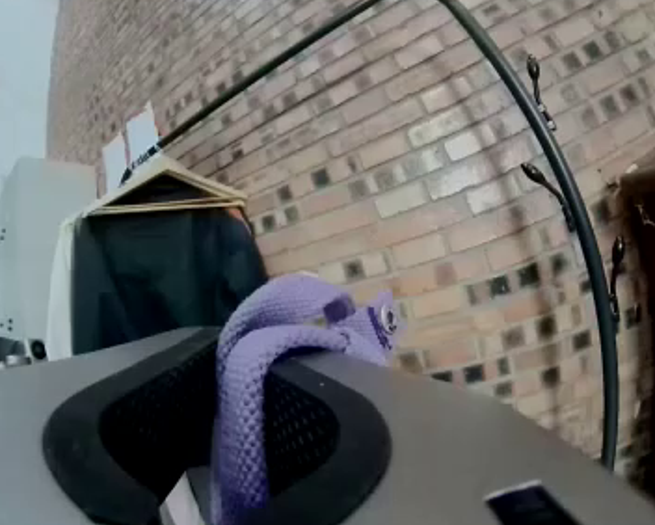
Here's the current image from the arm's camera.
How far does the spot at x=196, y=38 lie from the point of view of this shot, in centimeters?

76.6 cm

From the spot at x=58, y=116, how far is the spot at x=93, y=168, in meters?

0.954 m

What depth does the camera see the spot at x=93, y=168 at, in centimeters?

107.4 cm

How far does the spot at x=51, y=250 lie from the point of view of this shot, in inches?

33.6 in

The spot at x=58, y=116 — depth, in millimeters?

1245 mm

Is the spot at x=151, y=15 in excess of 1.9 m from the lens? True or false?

false

